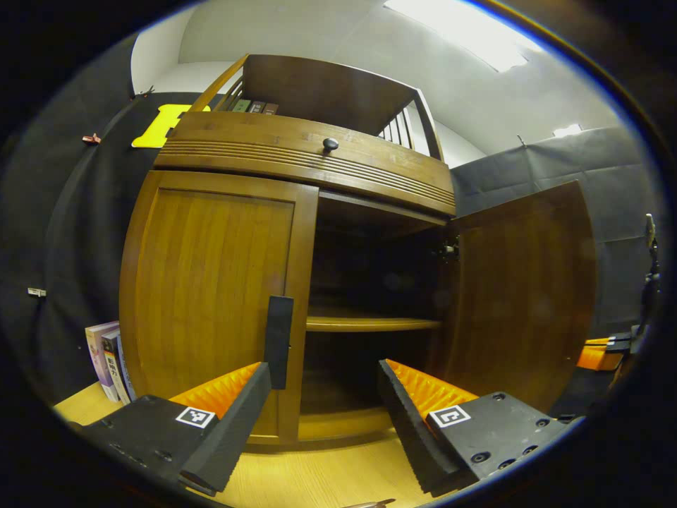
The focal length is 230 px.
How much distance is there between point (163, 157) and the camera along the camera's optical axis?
24.9 centimetres

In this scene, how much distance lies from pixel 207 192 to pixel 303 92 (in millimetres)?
632

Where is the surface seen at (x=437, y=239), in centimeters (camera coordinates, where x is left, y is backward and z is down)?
(-21.5, -45.4, -3.6)

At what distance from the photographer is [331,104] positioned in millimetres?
656

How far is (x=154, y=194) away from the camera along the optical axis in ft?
0.787

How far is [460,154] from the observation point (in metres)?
1.702

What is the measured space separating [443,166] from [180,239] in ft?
1.750

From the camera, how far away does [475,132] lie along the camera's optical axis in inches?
66.94

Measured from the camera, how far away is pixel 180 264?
0.252 m

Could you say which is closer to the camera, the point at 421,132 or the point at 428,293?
the point at 428,293

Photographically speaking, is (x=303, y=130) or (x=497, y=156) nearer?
(x=303, y=130)

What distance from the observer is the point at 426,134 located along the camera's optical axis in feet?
1.699

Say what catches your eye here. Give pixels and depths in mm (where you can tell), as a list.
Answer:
- round knob [330, 144]: 327 mm
- shelf [367, 323]: 368 mm
- pale wooden floor [310, 479]
- wooden shoe cabinet [296, 152]: 329 mm

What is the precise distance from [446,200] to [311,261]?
315 mm

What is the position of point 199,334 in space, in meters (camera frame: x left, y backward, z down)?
(0.189, -0.248, 0.126)

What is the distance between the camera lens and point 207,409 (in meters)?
0.070

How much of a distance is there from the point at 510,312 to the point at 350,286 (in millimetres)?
505

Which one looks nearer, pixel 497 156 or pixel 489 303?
pixel 489 303
